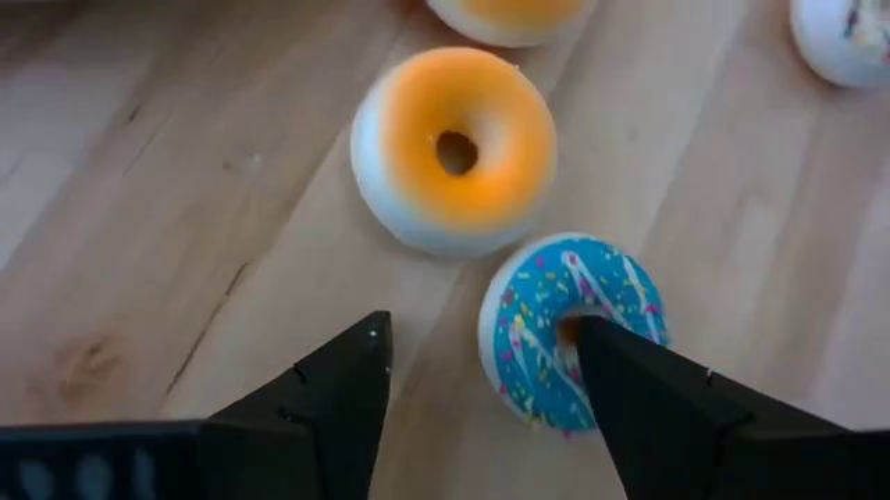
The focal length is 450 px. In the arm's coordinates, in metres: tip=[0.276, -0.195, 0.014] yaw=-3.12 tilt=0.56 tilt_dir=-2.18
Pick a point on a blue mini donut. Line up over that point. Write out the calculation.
Blue mini donut: at (570, 277)
Spot straight below the gripper: (490, 333)
Offset right in the image ≈ 0.015 m
Offset up in the image ≈ 0.014 m
Image right, in the arm's axes = (cos(yaw), sin(yaw)) = (cos(-3.12), sin(-3.12)) = (-1.000, -0.022)
Image up, in the arm's axes = (-sin(yaw), cos(yaw)) = (0.022, -1.000)
Move = offset right × image right + offset up × image up = 0.015 × (-1.000, -0.022) + 0.014 × (0.022, -1.000) = (-0.015, -0.014) m
Target = tip + move = (0.276, -0.195) + (-0.015, -0.014) = (0.261, -0.209) m
Distance to move = √((-0.015)² + (-0.014)²) = 0.021 m
Already lined up (within 0.02 m)? 0.021 ≥ 0.02, so no
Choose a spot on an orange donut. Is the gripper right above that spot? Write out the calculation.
Orange donut: at (455, 90)
Spot straight below the gripper: (490, 333)
Offset right in the image ≈ -0.014 m
Offset up in the image ≈ 0.053 m
Image right, in the arm's axes = (cos(yaw), sin(yaw)) = (cos(-3.12), sin(-3.12)) = (-1.000, -0.022)
Image up, in the arm's axes = (-sin(yaw), cos(yaw)) = (0.022, -1.000)
Move = offset right × image right + offset up × image up = -0.014 × (-1.000, -0.022) + 0.053 × (0.022, -1.000) = (0.015, -0.053) m
Target = tip + move = (0.276, -0.195) + (0.015, -0.053) = (0.291, -0.248) m
Distance to move = √(0.015² + (-0.053)²) = 0.055 m
Lined up (within 0.02 m)? 0.055 ≥ 0.02, so no
